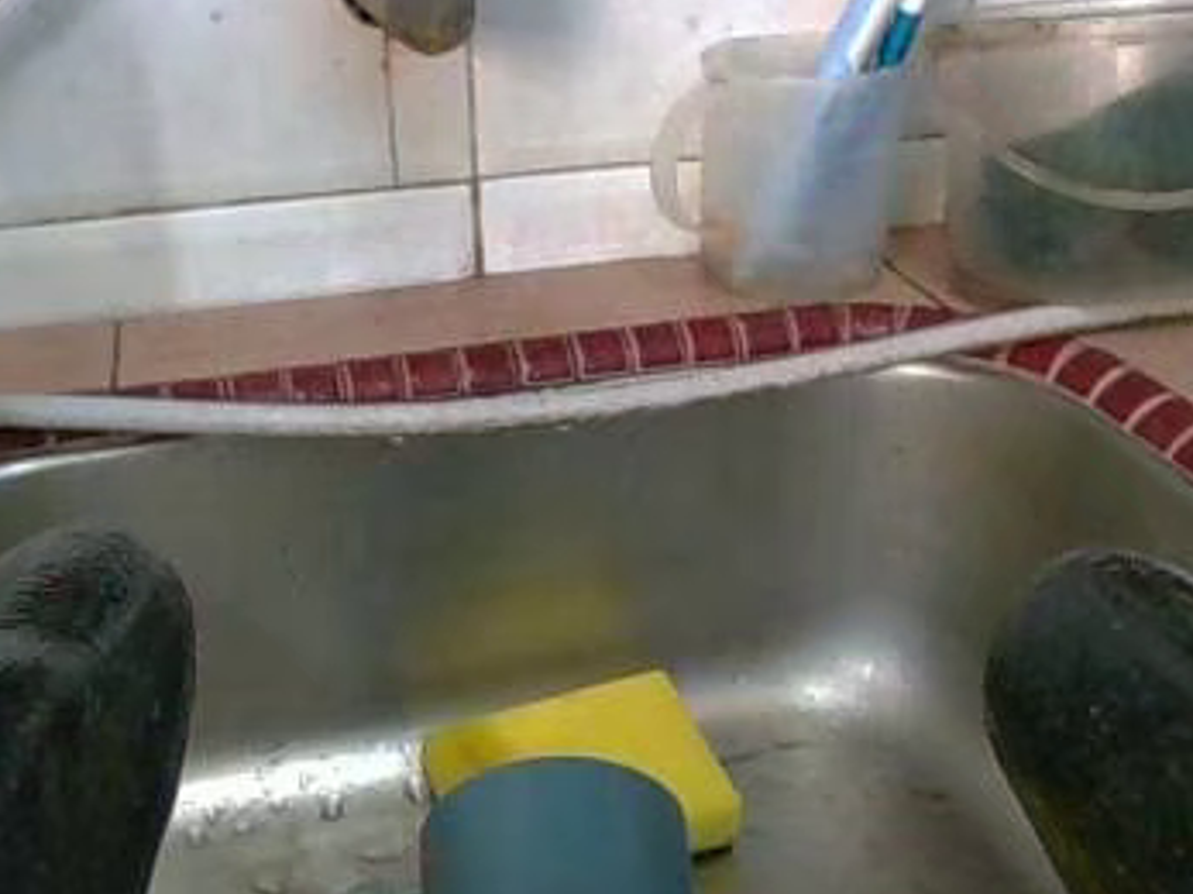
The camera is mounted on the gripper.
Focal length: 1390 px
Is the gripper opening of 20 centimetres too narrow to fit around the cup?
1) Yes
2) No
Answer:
2
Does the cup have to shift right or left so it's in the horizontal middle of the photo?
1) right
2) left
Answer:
2
